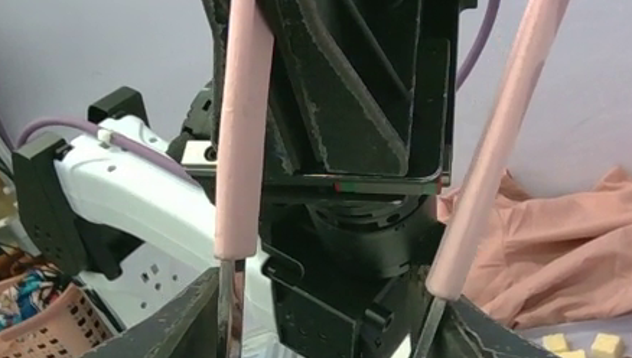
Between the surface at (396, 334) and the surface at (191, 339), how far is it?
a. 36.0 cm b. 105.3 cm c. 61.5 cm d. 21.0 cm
d
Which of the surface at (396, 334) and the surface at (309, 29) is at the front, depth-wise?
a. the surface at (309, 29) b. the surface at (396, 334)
a
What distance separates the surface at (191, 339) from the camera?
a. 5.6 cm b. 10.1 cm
b
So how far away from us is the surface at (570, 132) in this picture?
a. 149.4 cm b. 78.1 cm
b
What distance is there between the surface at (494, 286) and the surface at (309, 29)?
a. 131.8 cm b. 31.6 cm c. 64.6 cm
c
